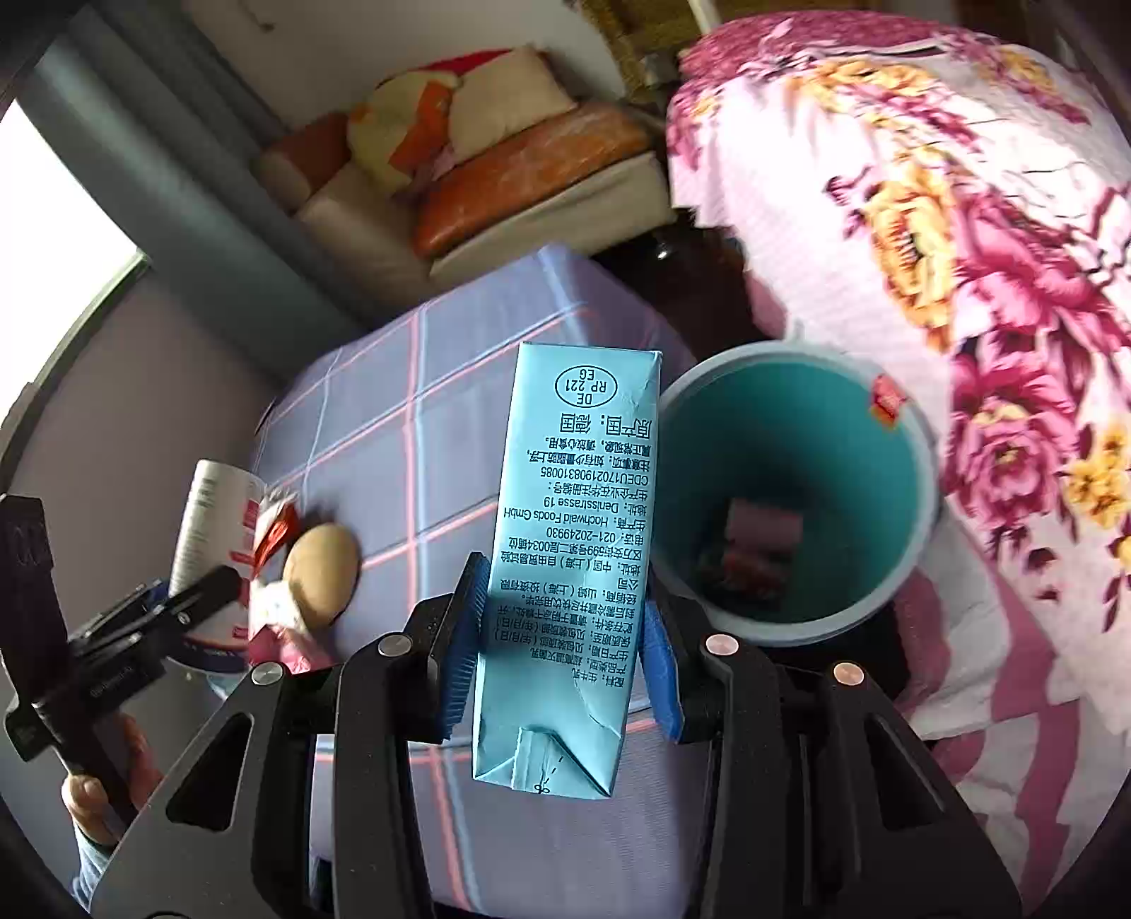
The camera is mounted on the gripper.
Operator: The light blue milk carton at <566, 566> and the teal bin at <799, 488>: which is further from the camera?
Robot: The teal bin
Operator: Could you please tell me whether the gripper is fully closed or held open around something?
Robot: The gripper is partly open, with its jaws on either side of a carton.
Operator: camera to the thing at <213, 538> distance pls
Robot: 0.164 m
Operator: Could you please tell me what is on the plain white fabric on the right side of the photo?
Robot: The fabric on the right isn't plain white; it has a pattern of large pink and yellow flowers.
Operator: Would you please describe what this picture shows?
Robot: A black gripper with blue pads holds a light blue carton over a checked cloth, with a round bin and flowered fabric to the right, an egg-shaped object and a second gripper held by a hand to the left, and a cushioned seat in the background.
